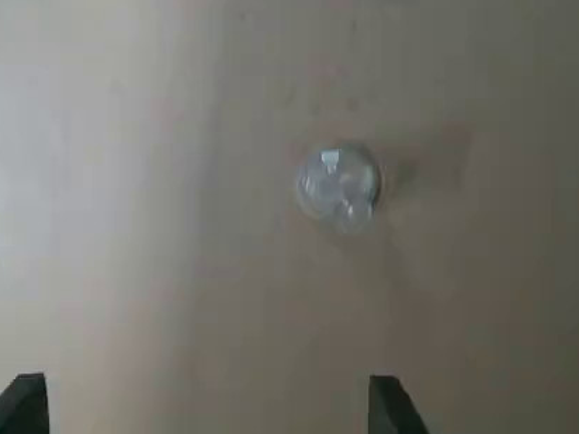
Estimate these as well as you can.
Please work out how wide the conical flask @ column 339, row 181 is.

9.4 cm

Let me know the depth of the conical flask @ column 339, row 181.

60.4 cm

